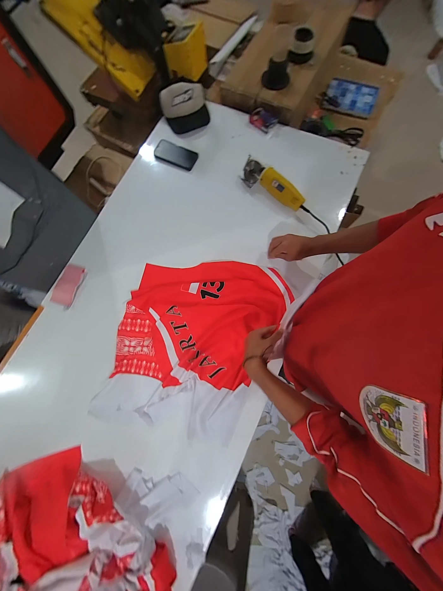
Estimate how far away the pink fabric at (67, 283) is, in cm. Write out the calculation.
Edge pixels: (77, 265), (58, 305)
Physical span across the line of sight ≈ 14.8 cm
Apparent span = √((77 − 58)² + (305 − 265)²) = 44 px
Focal length ≈ 200 px
Depth = focal length × physical span / apparent span = 200 × 14.8 / 44 = 67.3 cm
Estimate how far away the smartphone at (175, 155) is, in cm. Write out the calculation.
Edge pixels: (155, 147), (195, 163)
Physical span across the line of sight ≈ 16.5 cm
Apparent span = √((195 − 155)² + (163 − 147)²) = 43 px
Depth = focal length × physical span / apparent span = 200 × 16.5 / 43 = 76.7 cm
